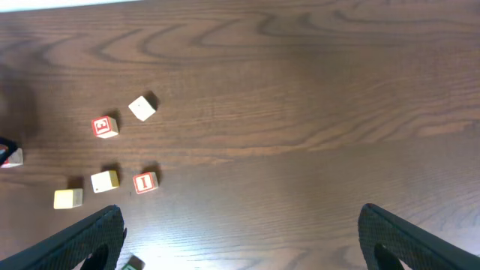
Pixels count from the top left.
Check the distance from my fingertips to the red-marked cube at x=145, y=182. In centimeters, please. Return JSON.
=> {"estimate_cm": 36.1}
